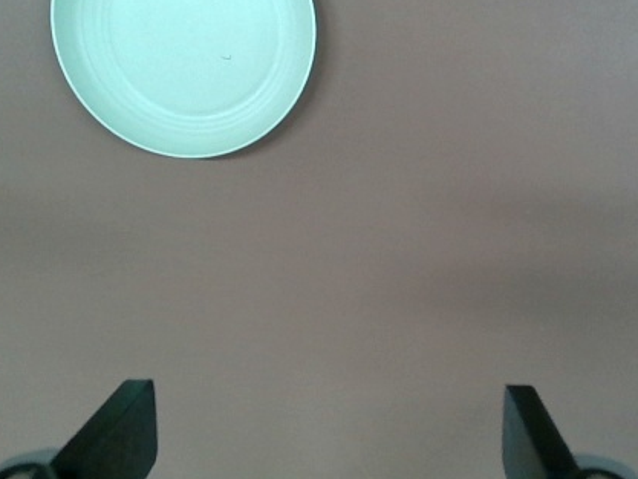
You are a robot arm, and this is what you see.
Needed: the hand-frame displacement taking the fingertips to the plate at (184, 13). Measure in mm. Roughly is fine.
155 mm to the left, 165 mm up and 385 mm forward
